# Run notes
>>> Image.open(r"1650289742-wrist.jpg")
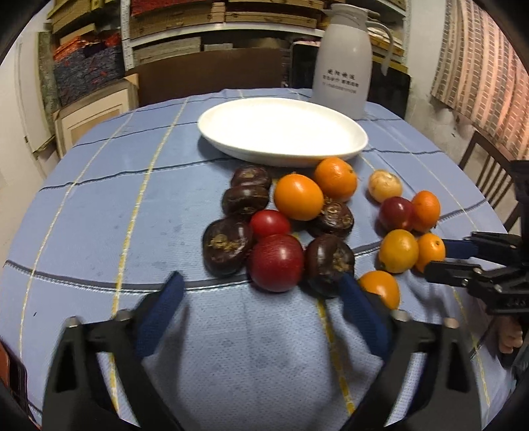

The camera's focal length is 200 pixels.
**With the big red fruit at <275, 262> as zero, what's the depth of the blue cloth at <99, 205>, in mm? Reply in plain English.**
About 73 mm.

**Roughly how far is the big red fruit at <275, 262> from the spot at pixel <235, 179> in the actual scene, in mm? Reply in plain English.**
It comes to 103 mm.

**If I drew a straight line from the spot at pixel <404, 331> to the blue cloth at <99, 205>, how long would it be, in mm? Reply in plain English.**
roughly 298 mm

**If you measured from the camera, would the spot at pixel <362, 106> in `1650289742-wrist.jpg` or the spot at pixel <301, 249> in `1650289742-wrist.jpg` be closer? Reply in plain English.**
The spot at pixel <301, 249> in `1650289742-wrist.jpg` is in front.

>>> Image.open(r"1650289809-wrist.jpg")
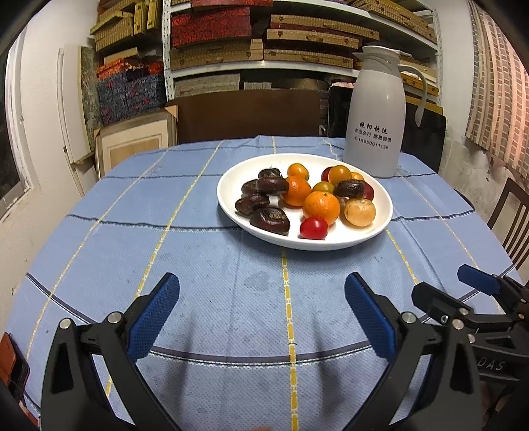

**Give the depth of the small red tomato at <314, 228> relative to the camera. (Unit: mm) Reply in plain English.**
215 mm.

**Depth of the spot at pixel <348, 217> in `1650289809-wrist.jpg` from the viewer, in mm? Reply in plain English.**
Approximately 242 mm.

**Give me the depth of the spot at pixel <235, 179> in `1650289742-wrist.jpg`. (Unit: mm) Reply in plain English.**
That's 195 mm.

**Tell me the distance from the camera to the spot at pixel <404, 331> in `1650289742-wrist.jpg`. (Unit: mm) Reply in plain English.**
Its depth is about 55 mm.

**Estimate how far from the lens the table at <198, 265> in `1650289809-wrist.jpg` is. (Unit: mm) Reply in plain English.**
It's roughly 214 mm from the lens.

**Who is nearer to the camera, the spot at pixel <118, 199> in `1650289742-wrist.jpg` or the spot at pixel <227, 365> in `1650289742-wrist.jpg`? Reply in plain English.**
Pretty sure it's the spot at pixel <227, 365> in `1650289742-wrist.jpg`.

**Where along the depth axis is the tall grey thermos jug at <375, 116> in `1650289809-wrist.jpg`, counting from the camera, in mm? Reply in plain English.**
I'd estimate 327 mm.

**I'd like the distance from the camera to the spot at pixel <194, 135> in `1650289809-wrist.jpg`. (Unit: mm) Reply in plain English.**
Maybe 1066 mm.

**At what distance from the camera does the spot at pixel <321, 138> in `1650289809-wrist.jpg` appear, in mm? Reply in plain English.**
Close to 591 mm.

